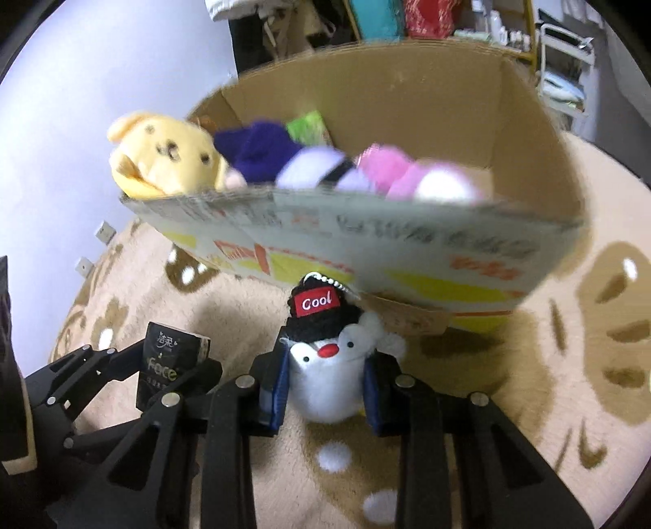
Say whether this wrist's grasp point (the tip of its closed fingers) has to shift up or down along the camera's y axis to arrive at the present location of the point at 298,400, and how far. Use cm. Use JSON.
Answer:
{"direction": "down", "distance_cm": 1.8}

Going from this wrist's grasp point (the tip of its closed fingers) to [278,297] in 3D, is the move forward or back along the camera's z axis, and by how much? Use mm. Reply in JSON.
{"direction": "forward", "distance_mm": 54}

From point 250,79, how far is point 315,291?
0.193m

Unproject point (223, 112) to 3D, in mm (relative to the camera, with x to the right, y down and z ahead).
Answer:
(-96, -151, 193)

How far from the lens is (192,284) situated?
22.1 centimetres

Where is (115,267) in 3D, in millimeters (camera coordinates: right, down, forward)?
(-322, -4, 288)

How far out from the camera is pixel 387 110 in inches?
6.30

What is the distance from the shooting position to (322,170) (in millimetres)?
107

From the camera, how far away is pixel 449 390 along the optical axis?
4.65 inches

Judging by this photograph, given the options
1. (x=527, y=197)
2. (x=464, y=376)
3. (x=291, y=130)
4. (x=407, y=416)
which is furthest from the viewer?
(x=291, y=130)

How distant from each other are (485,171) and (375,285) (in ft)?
0.512

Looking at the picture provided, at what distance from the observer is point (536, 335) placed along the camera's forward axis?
11.0 centimetres

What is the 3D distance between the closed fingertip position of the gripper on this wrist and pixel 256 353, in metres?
0.064

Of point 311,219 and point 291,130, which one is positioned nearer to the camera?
point 311,219

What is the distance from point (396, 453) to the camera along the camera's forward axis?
110mm

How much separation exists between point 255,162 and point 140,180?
3.18 inches

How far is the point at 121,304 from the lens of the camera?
0.800ft

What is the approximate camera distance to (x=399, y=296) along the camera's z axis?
11.2cm

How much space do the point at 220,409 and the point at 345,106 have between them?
0.685 feet

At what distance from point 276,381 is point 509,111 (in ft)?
0.607

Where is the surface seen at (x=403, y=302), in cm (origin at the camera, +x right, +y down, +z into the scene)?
(3.8, 1.5, 11.6)

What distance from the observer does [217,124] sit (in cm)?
19.3

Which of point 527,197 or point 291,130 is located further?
point 291,130

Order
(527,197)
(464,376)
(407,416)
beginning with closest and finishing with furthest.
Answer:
(407,416)
(527,197)
(464,376)

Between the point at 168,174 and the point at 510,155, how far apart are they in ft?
0.666

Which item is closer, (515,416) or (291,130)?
(515,416)

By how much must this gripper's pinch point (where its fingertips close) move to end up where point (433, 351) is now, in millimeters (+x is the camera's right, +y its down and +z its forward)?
(63, 11, 3)
